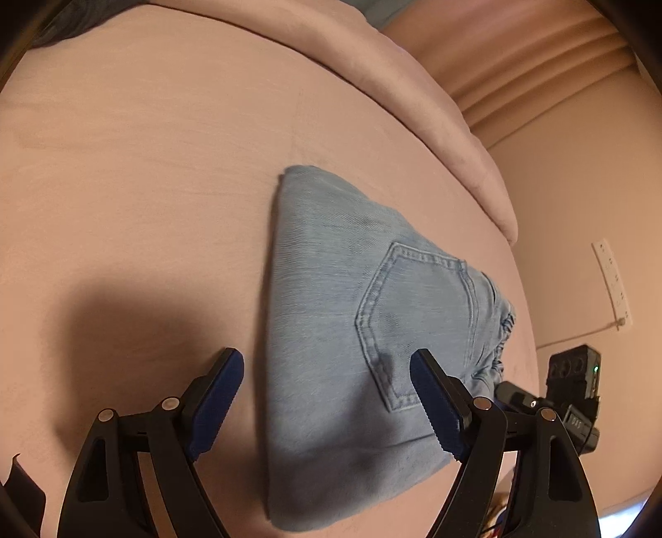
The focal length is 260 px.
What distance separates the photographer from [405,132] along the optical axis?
1.285 feet

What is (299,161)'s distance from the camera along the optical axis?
187 mm

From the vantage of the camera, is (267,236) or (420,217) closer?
(267,236)

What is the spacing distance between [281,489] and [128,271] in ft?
0.398

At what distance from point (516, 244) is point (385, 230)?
107.4cm

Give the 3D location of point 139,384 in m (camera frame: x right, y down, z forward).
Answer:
(-0.078, 0.043, 0.076)

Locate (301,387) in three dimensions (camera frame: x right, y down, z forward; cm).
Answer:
(-1.2, 4.9, 10.7)

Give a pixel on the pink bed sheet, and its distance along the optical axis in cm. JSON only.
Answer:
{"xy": [145, 186], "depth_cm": 10.3}

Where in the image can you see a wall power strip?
(612,282)

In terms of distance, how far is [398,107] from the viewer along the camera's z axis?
363 millimetres

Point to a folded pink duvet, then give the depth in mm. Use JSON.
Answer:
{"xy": [413, 83], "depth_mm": 362}

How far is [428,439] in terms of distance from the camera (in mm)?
127

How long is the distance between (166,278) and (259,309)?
0.050 meters

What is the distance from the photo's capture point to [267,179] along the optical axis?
0.522ft

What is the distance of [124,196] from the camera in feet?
0.307

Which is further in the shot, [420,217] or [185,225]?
[420,217]

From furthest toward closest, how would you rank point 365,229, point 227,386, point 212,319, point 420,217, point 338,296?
point 420,217, point 365,229, point 338,296, point 212,319, point 227,386

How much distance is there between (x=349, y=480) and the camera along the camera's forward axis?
9.8cm

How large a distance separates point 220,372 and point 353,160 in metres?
0.232

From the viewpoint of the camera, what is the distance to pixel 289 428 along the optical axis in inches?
3.89
